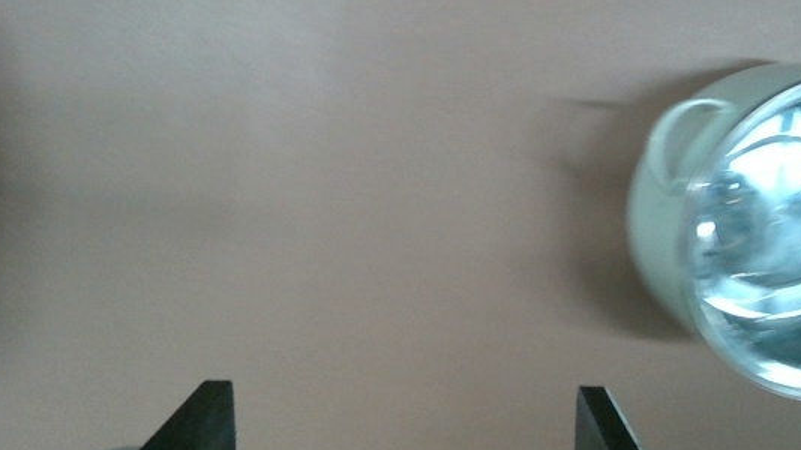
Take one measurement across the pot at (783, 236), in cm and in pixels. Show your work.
Real span ≈ 24.0 cm
Edges: (772, 65), (772, 390)
Span in the image = 390 - 65 = 325 px
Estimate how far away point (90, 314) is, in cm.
57.2
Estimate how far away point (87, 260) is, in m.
0.562
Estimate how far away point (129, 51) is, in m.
0.525
